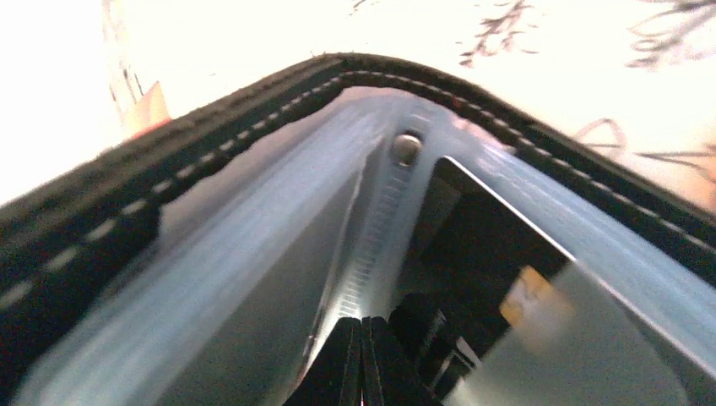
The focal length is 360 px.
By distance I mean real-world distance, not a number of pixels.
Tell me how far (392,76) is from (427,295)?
0.049m

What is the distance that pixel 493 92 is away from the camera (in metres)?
0.063

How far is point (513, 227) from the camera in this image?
63mm

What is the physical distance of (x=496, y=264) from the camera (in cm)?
6.7

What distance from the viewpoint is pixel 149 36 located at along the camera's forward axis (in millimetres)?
184

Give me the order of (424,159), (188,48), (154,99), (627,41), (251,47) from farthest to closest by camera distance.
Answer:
1. (154,99)
2. (188,48)
3. (251,47)
4. (424,159)
5. (627,41)

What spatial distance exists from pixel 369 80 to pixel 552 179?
0.141 ft

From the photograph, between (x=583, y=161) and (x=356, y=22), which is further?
(x=356, y=22)

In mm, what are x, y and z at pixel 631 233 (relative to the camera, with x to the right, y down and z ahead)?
(39, 4, 52)

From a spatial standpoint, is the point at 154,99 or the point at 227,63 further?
the point at 154,99

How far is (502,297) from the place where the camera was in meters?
0.068

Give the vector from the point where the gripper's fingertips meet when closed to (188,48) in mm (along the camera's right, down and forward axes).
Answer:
(-74, -100, 57)

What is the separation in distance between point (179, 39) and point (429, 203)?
14.3 cm

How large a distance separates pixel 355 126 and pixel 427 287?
40 millimetres

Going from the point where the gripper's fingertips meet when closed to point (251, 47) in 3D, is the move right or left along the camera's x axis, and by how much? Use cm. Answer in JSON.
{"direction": "left", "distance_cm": 3.7}

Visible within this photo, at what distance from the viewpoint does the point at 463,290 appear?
74mm

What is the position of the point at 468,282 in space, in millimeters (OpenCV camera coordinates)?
(22, 15, 73)

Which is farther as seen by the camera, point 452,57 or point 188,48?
point 188,48

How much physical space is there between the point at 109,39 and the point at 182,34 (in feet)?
0.458

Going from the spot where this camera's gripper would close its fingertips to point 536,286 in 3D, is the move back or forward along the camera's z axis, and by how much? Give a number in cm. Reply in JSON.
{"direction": "back", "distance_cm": 3.3}

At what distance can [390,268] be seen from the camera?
0.295ft

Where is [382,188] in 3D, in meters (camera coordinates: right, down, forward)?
(0.005, -0.004, 0.084)

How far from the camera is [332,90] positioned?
0.081 meters

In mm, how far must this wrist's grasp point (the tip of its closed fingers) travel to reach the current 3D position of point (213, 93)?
111

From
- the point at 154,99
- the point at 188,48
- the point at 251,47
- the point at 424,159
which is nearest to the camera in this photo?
the point at 424,159

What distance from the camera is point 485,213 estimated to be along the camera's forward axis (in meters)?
0.066
